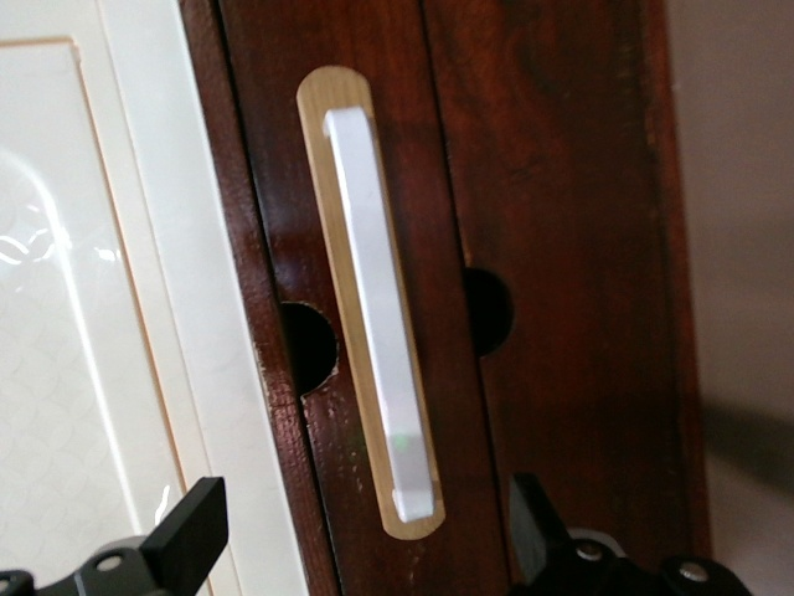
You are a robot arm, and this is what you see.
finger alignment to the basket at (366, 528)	not in this picture
